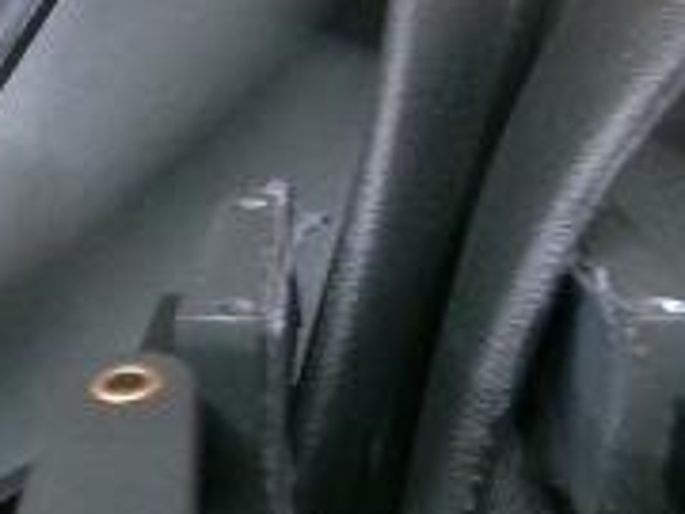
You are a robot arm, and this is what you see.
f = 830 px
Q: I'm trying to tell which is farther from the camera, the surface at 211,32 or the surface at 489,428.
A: the surface at 211,32
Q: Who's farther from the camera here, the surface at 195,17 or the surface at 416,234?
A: the surface at 195,17
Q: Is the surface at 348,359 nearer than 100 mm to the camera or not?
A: yes
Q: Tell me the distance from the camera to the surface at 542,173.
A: 83 mm
